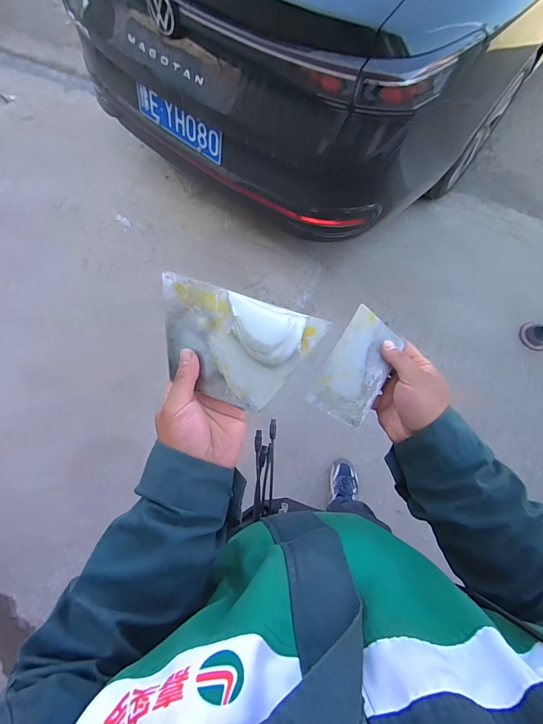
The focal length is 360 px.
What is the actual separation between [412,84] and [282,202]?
1.864 feet

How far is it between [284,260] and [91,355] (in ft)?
3.278

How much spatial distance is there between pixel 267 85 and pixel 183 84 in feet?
1.001

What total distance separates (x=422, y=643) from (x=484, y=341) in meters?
1.651

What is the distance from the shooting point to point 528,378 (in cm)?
157.0

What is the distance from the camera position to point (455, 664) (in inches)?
9.40

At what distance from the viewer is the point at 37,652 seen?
295mm

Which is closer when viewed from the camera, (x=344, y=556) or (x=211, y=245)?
(x=344, y=556)

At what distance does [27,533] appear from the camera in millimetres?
1355

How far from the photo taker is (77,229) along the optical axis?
6.026 feet

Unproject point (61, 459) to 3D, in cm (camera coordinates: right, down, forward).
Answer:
(-84.4, 39.1, 142.9)

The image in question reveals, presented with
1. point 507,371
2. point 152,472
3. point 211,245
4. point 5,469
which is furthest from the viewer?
point 211,245

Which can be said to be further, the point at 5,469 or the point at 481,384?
the point at 481,384

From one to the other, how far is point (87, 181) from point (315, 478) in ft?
6.559

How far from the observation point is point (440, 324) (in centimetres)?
166.8

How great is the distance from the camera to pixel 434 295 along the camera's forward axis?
1.688 m

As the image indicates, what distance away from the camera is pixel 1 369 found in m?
1.476

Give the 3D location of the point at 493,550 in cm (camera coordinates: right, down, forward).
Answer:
(22.7, 19.3, 36.4)

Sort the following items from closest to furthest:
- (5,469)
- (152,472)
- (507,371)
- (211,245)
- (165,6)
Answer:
(152,472) < (165,6) < (5,469) < (507,371) < (211,245)

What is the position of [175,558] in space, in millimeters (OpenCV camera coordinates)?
(-82, 167, 303)

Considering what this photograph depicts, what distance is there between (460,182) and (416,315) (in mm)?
901

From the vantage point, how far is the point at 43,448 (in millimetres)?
1423

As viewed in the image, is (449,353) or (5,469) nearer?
(5,469)
